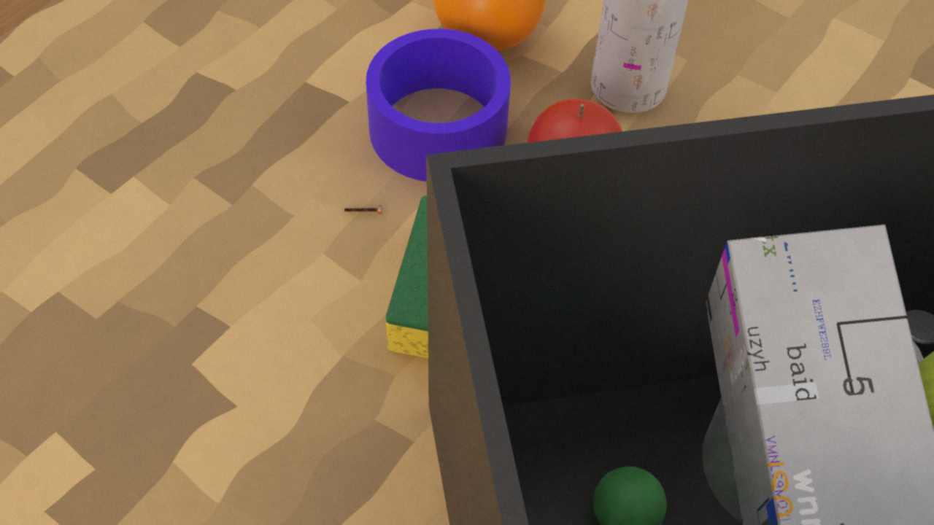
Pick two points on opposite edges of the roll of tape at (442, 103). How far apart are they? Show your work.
Physical size: about 9.0 cm
Edge pixels: (368, 109), (508, 99)
Size in pixels = sqrt((508 - 368)^2 + (109 - 99)^2) = 140 px
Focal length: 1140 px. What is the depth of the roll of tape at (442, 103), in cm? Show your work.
Distance from the camera = focal length * physical size / size in pixels = 1140 * 9.0 / 140 = 73.3 cm
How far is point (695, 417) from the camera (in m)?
0.650
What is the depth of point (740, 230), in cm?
54.5
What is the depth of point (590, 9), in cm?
84.8
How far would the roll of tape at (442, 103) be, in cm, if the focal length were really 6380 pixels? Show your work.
Distance from the camera = focal length * physical size / size in pixels = 6380 * 9.0 / 140 = 410.1 cm
